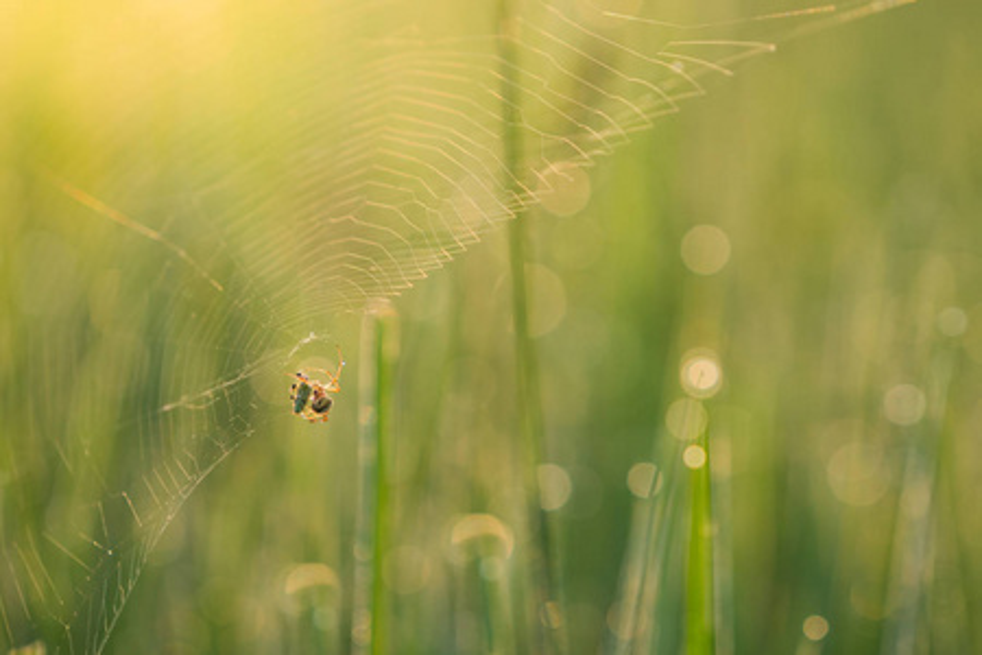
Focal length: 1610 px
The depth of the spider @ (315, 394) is 28.6 cm.
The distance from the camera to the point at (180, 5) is 35.6 cm.
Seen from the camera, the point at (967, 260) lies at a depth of 36.0 cm.
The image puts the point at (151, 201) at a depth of 34.8 cm.
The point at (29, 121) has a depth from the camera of 35.0 cm.
